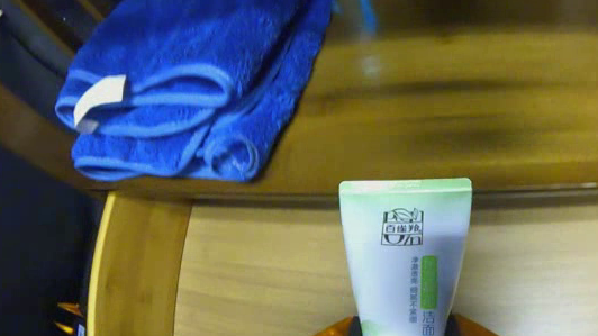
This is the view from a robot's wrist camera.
Seen from the camera, the folded blue towel @ (196, 72) lies at a depth of 18.5 cm.
Along the camera's viewing axis, the countertop @ (533, 96) is 16.6 cm out.
The distance of the folded blue towel @ (196, 72) from the countertop @ (533, 96) is about 18.2 cm.
The additional distance from the camera to the point at (311, 285), beyond the point at (498, 311), is 7.1 cm.
Between the point at (206, 126) and the point at (573, 175), the one more in the foreground is the point at (573, 175).
